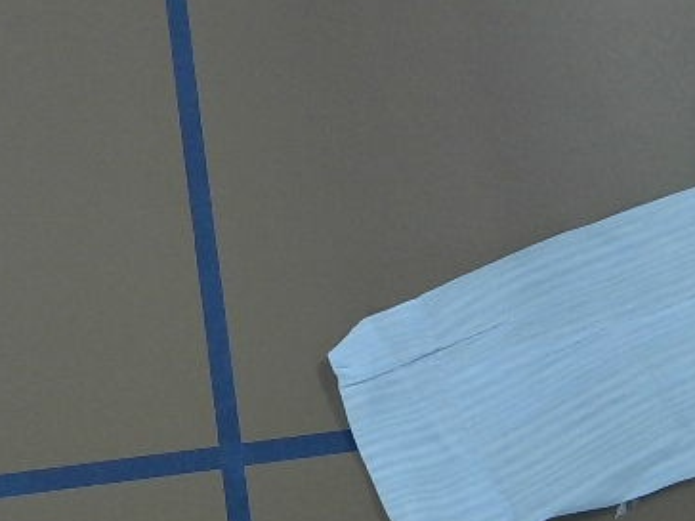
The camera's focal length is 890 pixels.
Prompt: How far is it from pixel (149, 243) over to pixel (562, 277)?
[a] 0.09 m
[b] 0.40 m
[c] 0.04 m
[d] 0.19 m
Response: d

Prompt: Could you estimate how far pixel (149, 243) is from the camera?
[a] 0.25 m
[b] 0.40 m
[c] 0.64 m
[d] 1.01 m
Response: b

Prompt: depth of pixel (191, 178)
[a] 0.41 m
[b] 0.24 m
Response: a

